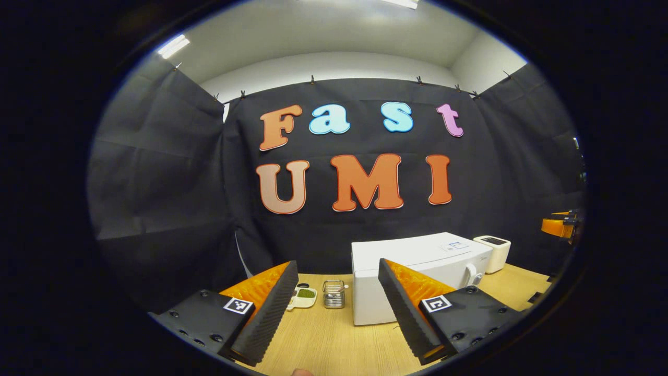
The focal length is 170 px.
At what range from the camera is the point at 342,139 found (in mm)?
843

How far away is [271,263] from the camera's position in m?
0.938

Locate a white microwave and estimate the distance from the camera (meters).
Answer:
(412, 261), 0.364 meters

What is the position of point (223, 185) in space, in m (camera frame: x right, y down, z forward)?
(-0.661, -0.037, 0.850)

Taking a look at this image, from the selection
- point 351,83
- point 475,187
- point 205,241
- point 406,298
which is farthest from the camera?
point 351,83

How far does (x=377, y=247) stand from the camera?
1.722 feet

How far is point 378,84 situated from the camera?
2.681 feet

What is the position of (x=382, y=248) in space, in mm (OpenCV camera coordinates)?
(163, 215, 506)

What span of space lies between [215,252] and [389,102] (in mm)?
1363

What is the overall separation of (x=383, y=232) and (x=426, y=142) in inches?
23.76

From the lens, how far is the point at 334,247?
84.6 cm

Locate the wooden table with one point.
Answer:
(334, 339)

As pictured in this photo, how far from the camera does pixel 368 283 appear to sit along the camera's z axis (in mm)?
312

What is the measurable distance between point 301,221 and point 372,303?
62.2 centimetres

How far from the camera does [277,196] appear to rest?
0.867 meters

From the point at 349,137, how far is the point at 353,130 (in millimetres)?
49

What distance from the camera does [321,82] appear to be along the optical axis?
88.5 centimetres

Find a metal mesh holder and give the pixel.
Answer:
(334, 293)

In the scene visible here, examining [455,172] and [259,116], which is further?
[259,116]

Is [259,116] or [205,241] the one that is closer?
[205,241]
